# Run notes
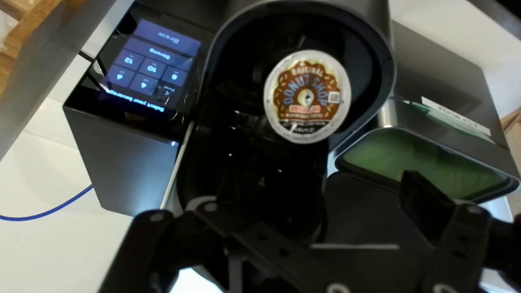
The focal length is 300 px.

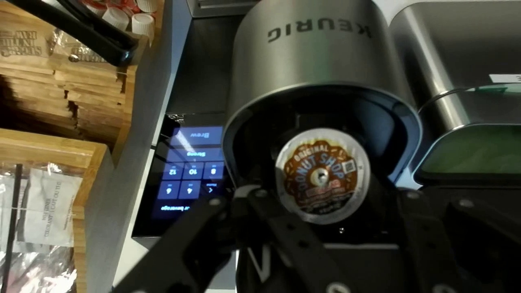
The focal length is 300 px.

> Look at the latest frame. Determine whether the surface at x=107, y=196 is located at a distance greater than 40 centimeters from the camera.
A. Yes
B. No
B
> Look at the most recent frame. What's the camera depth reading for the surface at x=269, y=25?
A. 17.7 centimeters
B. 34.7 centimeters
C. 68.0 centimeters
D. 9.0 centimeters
A
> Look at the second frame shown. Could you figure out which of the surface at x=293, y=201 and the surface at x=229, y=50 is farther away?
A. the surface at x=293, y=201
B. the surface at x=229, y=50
B
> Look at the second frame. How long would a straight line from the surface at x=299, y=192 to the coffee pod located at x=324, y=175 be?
1.5 centimeters.
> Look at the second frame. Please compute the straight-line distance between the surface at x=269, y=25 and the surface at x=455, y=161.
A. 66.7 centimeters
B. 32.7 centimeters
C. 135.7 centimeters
B
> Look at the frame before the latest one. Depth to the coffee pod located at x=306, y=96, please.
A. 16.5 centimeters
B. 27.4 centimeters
A
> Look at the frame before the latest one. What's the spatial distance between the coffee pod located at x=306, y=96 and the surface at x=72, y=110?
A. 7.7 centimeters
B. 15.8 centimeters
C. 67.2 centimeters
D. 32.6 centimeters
B
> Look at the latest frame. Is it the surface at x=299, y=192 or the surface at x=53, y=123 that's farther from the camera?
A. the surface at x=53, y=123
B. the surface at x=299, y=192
A
